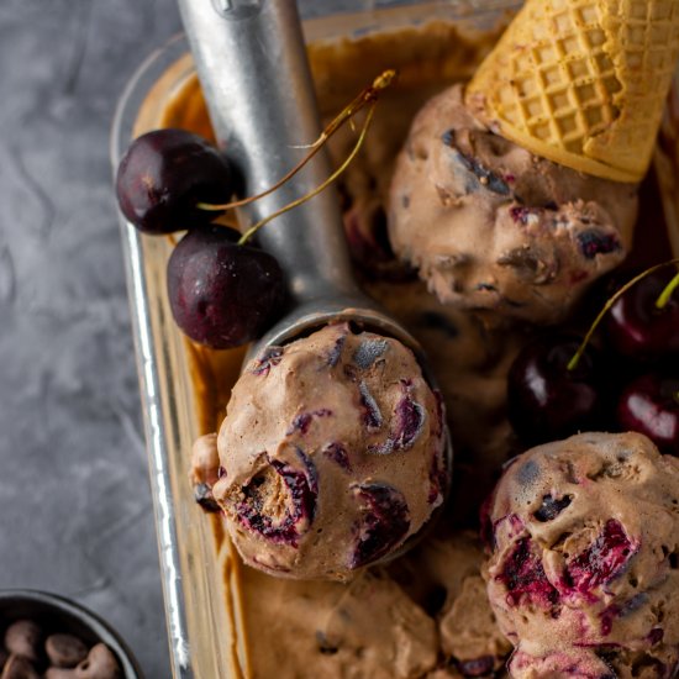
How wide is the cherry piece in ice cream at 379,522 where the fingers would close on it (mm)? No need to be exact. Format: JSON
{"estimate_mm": 10}
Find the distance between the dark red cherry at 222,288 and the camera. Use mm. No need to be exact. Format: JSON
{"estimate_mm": 340}
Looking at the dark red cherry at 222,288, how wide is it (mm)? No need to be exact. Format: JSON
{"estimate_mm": 25}
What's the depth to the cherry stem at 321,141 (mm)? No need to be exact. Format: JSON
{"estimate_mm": 341}
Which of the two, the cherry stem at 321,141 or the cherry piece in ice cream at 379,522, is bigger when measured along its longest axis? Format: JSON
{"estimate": "cherry stem"}
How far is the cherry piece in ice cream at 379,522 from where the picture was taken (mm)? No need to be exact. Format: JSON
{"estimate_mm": 322}
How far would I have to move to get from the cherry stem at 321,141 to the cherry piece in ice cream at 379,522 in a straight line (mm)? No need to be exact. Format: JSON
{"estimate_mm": 82}
